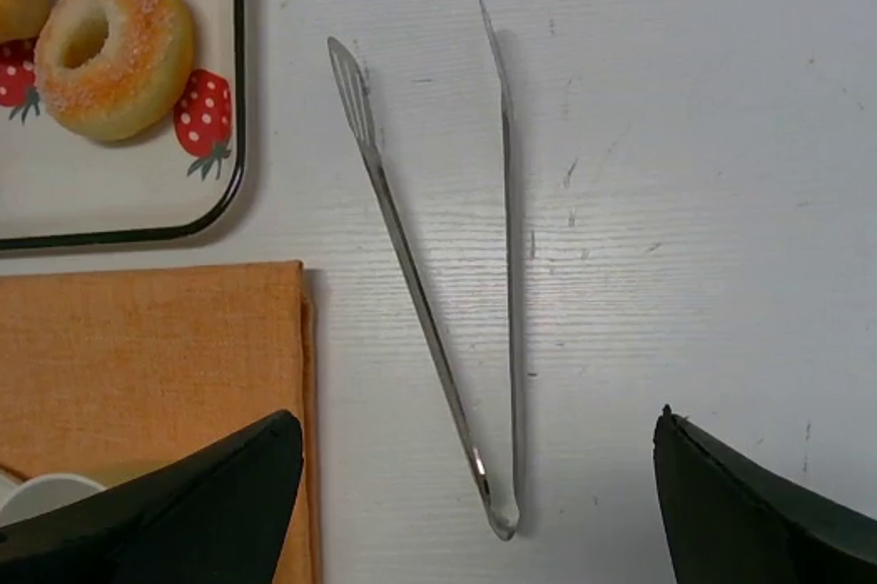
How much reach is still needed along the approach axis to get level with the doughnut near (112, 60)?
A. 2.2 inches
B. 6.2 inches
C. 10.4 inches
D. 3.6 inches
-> C
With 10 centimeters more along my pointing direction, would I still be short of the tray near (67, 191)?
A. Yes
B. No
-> A
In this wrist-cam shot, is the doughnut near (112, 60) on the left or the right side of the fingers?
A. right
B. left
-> B
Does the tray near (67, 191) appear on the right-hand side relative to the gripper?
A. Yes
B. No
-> B
